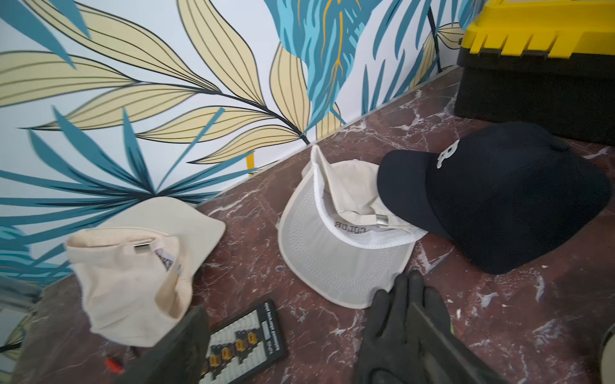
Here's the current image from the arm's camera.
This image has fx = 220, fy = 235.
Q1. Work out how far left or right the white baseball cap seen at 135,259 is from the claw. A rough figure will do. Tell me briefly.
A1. Probably 285 mm to the left.

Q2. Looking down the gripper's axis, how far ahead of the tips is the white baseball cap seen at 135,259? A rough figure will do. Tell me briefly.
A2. About 209 mm, forward only.

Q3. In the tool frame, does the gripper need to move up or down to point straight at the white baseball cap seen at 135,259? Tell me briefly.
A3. The gripper should go down.

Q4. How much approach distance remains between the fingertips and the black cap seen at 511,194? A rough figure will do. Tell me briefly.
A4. It's 142 mm.

